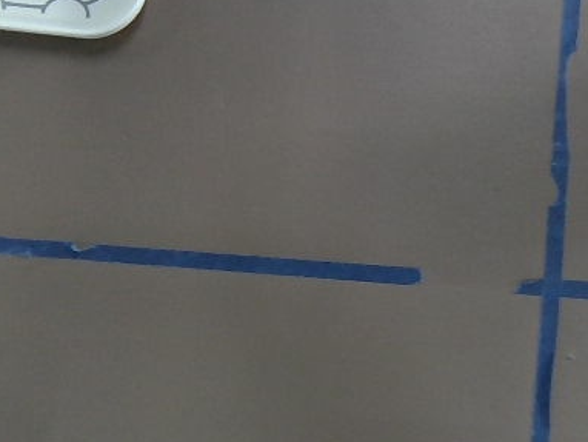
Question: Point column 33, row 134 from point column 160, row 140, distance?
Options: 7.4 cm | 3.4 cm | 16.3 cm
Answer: 7.4 cm

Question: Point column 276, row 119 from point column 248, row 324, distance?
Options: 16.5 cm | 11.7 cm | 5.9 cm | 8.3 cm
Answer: 11.7 cm

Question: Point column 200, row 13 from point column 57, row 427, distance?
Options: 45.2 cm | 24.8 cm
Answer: 24.8 cm

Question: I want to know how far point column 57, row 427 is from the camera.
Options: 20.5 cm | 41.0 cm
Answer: 41.0 cm

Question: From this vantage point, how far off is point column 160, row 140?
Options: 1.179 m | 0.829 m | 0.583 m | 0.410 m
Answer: 0.410 m

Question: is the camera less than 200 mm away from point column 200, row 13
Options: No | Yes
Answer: No

